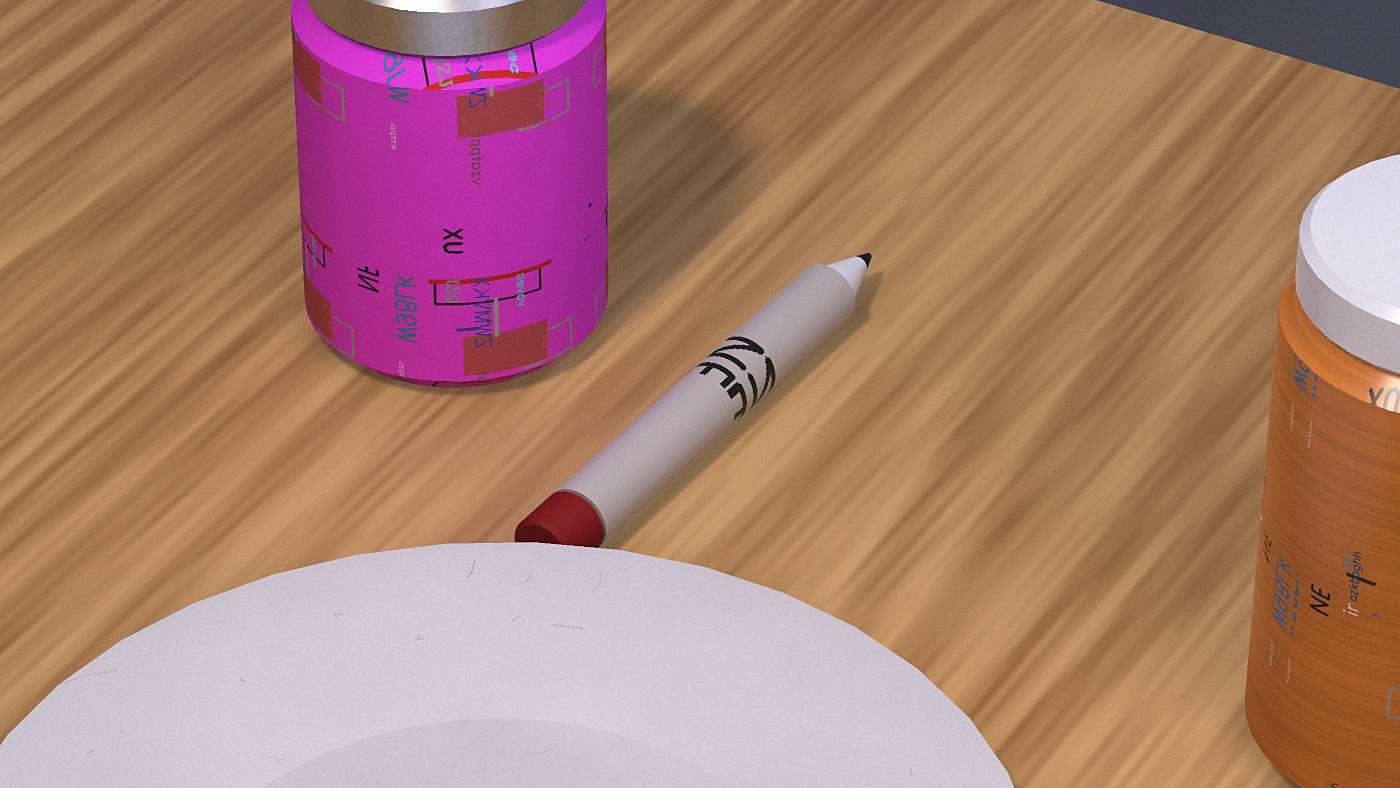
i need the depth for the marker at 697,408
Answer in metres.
1.135
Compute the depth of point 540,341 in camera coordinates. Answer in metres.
1.158
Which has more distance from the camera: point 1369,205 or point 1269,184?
point 1269,184
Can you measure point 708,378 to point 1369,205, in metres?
0.194
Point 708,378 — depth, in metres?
1.142
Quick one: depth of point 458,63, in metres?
1.113
